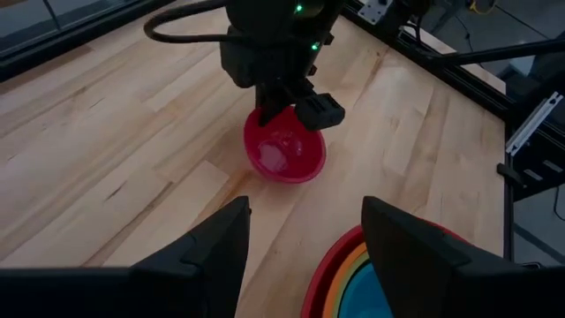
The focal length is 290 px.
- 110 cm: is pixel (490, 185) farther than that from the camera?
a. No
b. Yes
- a.
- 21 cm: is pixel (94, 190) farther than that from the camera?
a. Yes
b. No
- a.
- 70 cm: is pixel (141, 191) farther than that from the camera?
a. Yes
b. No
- b.
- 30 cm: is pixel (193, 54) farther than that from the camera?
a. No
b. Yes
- b.
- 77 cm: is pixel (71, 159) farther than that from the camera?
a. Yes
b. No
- b.
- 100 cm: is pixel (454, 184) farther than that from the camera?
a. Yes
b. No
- b.
